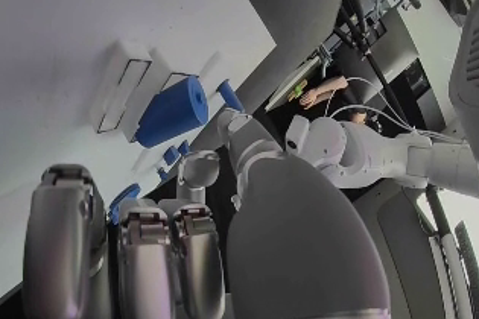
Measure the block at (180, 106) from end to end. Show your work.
Actual size ≈ 5.7 cm
Opposite edges: (138, 125), (205, 96)
Apparent size = √((205 − 138)² + (125 − 96)²) = 73 px
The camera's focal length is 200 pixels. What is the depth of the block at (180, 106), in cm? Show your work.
Depth = focal length × actual size ÷ apparent size = 200 × 5.7 ÷ 73 = 15.6 cm
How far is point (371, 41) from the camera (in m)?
1.109
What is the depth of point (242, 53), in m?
0.241
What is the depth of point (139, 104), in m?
0.139
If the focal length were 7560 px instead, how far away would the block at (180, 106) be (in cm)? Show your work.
Depth = focal length × actual size ÷ apparent size = 7560 × 5.7 ÷ 73 = 590.3 cm
